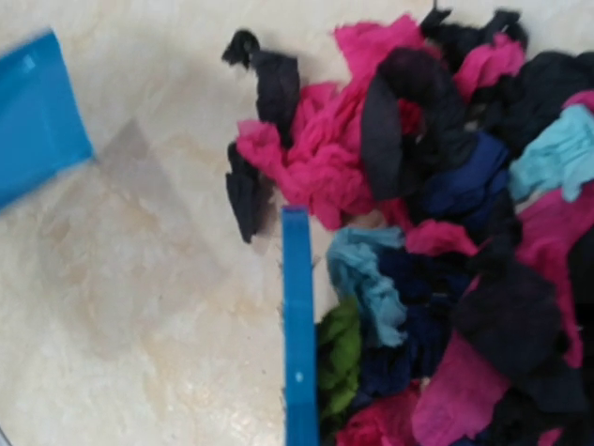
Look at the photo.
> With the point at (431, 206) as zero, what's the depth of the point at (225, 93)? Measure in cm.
7.9
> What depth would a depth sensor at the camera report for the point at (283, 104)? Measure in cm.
24.2
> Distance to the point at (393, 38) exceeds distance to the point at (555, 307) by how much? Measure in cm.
5.9
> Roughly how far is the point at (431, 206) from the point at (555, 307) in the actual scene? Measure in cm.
7.5
